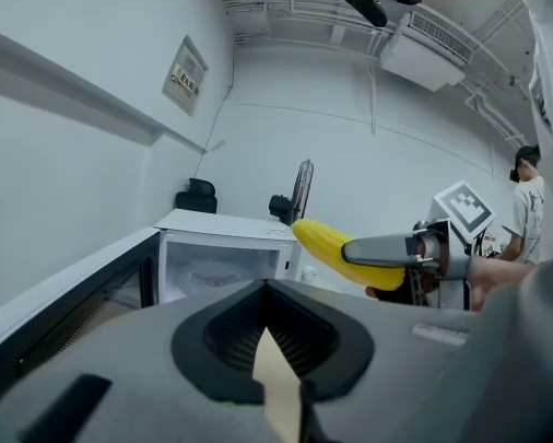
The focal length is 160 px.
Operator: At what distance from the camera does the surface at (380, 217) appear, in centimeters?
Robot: The surface at (380, 217) sits about 170.4 cm away.
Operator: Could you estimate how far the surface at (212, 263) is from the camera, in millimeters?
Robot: Close to 632 mm.
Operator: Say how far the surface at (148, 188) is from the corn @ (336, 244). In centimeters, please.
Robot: Straight line: 136.1 cm.
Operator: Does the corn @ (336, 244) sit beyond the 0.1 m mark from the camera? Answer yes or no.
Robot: Yes
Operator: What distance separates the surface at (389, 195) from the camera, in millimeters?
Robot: Maybe 1668 mm.
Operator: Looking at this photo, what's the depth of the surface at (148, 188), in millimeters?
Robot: 1028 mm.
